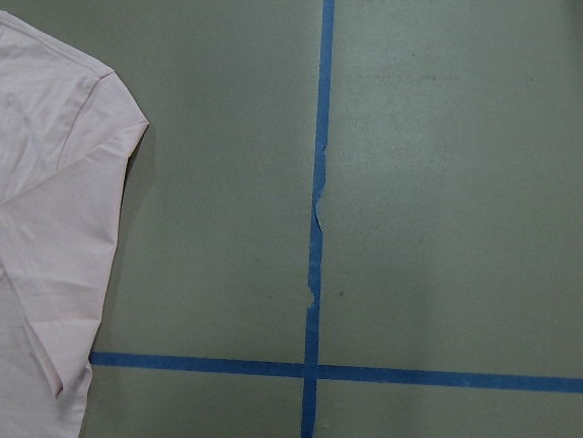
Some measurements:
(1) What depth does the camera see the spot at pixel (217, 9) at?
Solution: ~430 mm
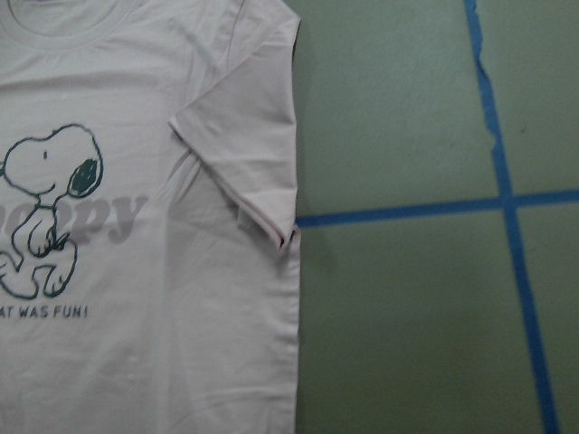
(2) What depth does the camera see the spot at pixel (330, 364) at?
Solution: ~317 mm
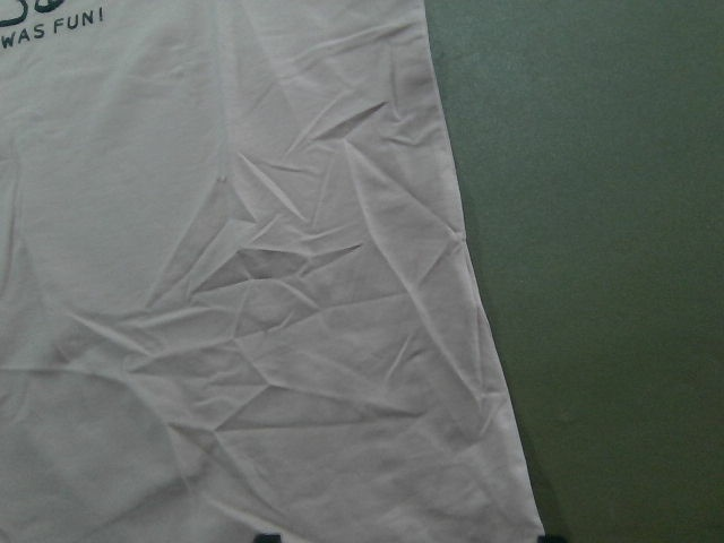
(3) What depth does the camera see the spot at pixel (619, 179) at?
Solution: ~233 mm
